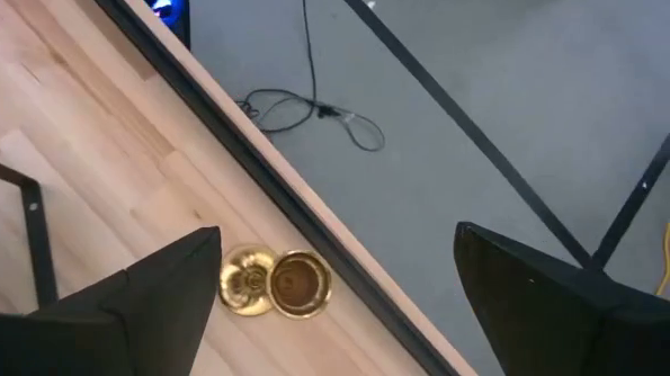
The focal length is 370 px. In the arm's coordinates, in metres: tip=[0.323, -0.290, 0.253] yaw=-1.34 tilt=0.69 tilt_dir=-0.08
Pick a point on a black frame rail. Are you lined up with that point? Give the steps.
Black frame rail: at (43, 291)
Going straight down, the gripper lands at: (287, 257)
Gap right in the picture ≈ -0.176 m
Gap up in the picture ≈ -0.020 m
Picture right, in the arm's axes = (cos(yaw), sin(yaw)) = (cos(-1.34), sin(-1.34)) = (0.229, -0.973)
Picture up, in the arm's axes = (-sin(yaw), cos(yaw)) = (0.973, 0.229)
Move = gap right × picture right + gap up × picture up = -0.176 × (0.229, -0.973) + (-0.020) × (0.973, 0.229) = (-0.060, 0.167) m
Target = tip + move = (0.323, -0.290) + (-0.060, 0.167) = (0.263, -0.123) m
Length of the move = √((-0.060)² + 0.167²) = 0.177 m
Lined up (within 0.02 m)? 0.177 ≥ 0.02, so no
